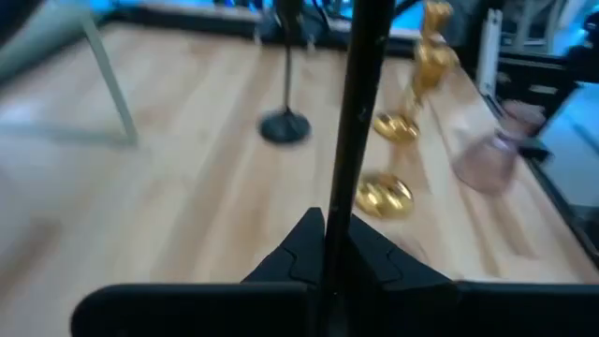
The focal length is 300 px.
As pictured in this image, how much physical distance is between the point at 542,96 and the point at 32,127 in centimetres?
90.7

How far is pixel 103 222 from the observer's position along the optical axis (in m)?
0.290

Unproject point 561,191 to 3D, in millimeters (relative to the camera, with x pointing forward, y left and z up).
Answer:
(372, -322, -24)

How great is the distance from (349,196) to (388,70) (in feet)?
1.890

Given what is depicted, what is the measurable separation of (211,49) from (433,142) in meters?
0.450

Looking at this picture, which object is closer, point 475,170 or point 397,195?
point 397,195

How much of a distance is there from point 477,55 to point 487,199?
37.1 centimetres

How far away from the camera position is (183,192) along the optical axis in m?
0.325

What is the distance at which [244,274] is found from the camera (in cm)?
26.4

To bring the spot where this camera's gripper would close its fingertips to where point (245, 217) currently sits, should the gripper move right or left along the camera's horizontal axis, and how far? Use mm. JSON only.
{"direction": "left", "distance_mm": 67}

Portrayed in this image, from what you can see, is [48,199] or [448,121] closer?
[48,199]

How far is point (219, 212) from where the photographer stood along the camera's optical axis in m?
0.309

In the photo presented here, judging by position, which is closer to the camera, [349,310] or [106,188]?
[349,310]

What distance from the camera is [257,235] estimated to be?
29.3 centimetres

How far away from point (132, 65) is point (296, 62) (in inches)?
11.49

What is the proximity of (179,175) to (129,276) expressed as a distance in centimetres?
12.3

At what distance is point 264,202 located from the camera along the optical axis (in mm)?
323

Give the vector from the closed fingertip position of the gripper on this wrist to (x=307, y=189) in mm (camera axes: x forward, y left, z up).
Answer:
(233, 3, -1)

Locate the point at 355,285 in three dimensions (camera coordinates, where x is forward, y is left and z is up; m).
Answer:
(0.075, -0.013, -0.028)

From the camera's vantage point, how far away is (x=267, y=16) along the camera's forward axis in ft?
2.036

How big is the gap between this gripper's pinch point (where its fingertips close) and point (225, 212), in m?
0.221

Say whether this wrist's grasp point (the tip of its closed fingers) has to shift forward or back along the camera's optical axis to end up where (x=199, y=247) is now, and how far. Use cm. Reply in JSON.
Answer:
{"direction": "forward", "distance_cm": 16.9}

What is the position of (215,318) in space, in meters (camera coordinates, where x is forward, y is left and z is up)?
(0.036, 0.010, -0.017)

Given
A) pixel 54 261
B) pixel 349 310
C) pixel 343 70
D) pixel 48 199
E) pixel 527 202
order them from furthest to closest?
pixel 343 70, pixel 527 202, pixel 48 199, pixel 54 261, pixel 349 310

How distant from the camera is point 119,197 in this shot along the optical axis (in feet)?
1.027

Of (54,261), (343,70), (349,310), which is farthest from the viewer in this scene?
(343,70)

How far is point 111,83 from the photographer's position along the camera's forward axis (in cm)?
31.4
